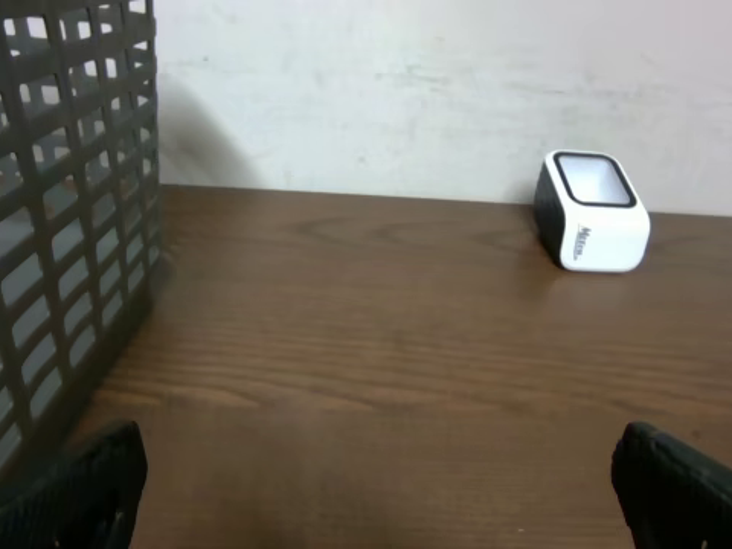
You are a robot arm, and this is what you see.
* **the grey basket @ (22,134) left-right relation to gripper:** left
* **forward reach from the fingertips to the grey basket (cm):** 12.9
* **in-hand camera vertical offset from the gripper's centerline to the grey basket (cm; positive means down):** -3.7
